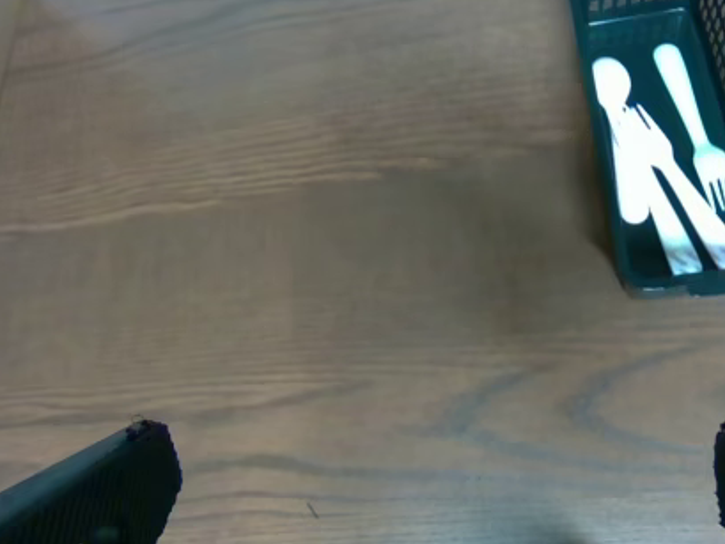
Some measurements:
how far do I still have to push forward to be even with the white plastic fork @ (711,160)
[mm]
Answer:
Around 366 millimeters.
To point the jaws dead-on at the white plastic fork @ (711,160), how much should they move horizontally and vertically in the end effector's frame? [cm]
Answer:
Right by 21.5 centimeters, down by 6.2 centimeters.
